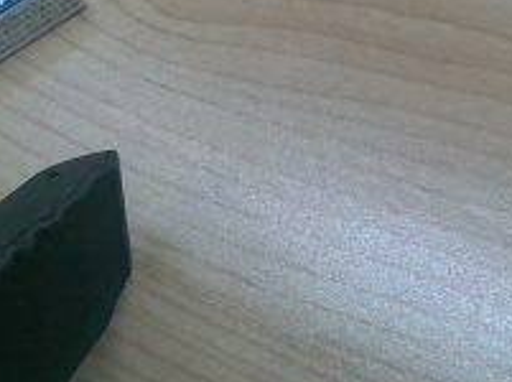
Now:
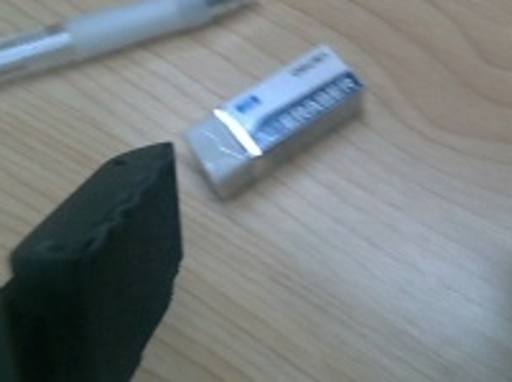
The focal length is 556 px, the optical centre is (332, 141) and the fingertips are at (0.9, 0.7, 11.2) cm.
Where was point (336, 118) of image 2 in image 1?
[45, 13]
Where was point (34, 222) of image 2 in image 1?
out of view
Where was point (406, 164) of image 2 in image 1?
[129, 57]
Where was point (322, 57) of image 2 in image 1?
out of view
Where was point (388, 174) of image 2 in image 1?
[107, 70]
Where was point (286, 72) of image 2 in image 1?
out of view
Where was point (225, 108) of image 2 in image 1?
out of view
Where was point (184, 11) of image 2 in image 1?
out of view
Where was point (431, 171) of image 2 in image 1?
[157, 62]
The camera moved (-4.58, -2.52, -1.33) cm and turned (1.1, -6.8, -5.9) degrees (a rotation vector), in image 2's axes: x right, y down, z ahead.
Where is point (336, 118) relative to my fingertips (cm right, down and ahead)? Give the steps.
Same point in image 1: (45, 13)
Lens distortion: small
With the camera's turn undone = (45, 13) rotated by (-1.1, 6.8, 5.9) degrees = (138, 6)
Disparity in x = 138 - 336 = -198 px
Pixels from centre = 138 - 332 = -194 px
Depth = (focal length · move right - pixels from centre · move ahead) / disparity = (556 · (-4.58) - (-194) · (-1.33)) / (-198) = (-2546.48 - 258.02) / (-198) = -2804.5 / (-198) = 14.2 cm
Right of the camera = (x - centre x) · depth / focal length = (336 - 332) · 14.2 / 556 = 0.1 cm
Down from the camera = (y - centre y) · depth / focal length = (118 - 141) · 14.2 / 556 = -0.6 cm
From the fingertips = (right, down, depth) - fingertips = (0.1, -0.6, 14.2) - (0.9, 0.7, 11.2) = (-0.8, -1.3, 3.0) cm
If I closed now, would that point be between the fingertips? no
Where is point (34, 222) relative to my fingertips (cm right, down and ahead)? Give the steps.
Same point in image 1: out of view, so can't triangulate
Estimated depth ≈ 13.5 cm
Right of the camera = (x - centre x) · depth / focal length = (34 - 332) · 13.5 / 556 = -7.2 cm
Down from the camera = (y - centre y) · depth / focal length = (222 - 141) · 13.5 / 556 = 2.0 cm
From the fingertips = (right, down, depth) - fingertips = (-7.2, 2.0, 13.5) - (0.9, 0.7, 11.2) = (-8.1, 1.3, 2.3) cm
If I closed now, would that point be between the fingertips? no
